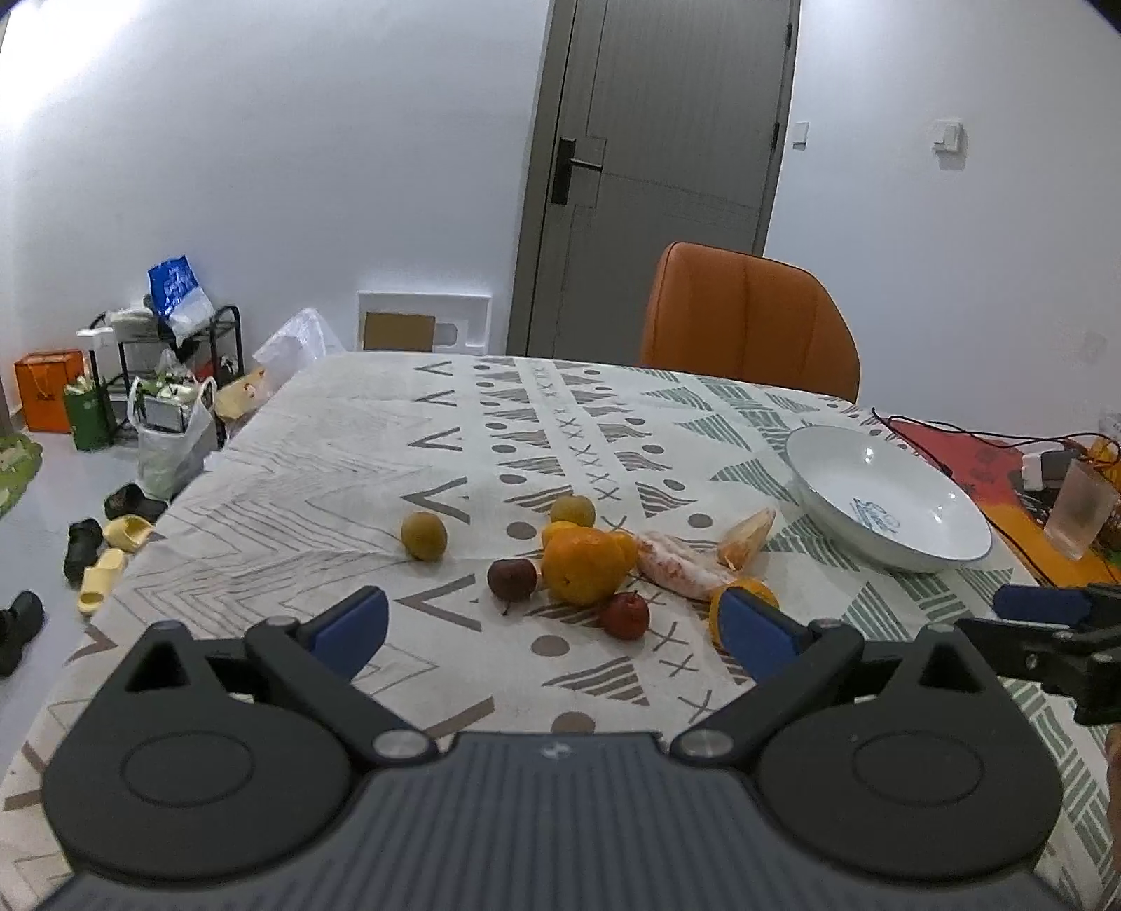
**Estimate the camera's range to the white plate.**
Approx. 0.42 meters

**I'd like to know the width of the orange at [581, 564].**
Approx. 0.04 meters

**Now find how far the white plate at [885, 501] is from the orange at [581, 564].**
Approx. 0.33 meters

